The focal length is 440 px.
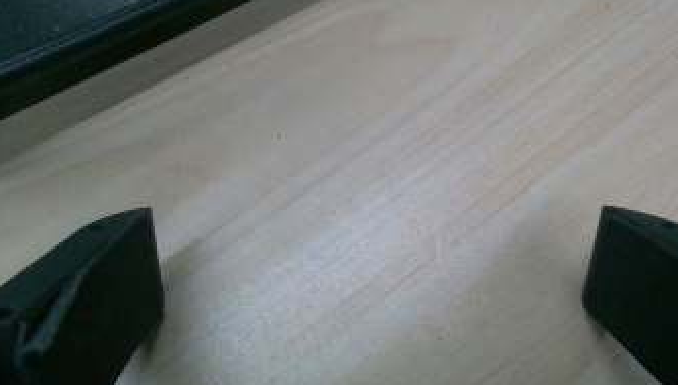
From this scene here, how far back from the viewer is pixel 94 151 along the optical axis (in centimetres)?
15.1

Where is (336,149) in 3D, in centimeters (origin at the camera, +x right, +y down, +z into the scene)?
(-0.1, -1.5, 15.3)

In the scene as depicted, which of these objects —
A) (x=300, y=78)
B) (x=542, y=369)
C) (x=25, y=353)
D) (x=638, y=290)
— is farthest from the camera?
(x=300, y=78)

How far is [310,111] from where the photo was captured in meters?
0.16

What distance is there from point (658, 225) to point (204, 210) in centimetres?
11.8

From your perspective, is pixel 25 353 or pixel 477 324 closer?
pixel 25 353

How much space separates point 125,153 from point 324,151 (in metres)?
0.07

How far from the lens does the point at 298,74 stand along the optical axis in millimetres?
169

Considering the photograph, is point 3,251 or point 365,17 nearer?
point 3,251

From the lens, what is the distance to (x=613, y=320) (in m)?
0.10

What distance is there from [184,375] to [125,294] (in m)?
0.05

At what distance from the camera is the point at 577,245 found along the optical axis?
0.14 meters

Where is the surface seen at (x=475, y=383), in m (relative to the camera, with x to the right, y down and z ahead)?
(0.036, 0.051, 0.118)

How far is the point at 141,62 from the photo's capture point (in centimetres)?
17.4

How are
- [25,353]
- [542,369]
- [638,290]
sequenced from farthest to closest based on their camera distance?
[542,369]
[638,290]
[25,353]

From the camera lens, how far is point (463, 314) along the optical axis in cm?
12.7

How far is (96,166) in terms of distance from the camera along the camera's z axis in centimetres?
14.9

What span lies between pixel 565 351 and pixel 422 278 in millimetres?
43

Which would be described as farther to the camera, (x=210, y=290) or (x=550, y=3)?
(x=550, y=3)

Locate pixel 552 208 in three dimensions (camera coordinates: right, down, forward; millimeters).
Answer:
(69, 5, 143)

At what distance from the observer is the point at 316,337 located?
0.12m

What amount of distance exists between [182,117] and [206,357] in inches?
3.36
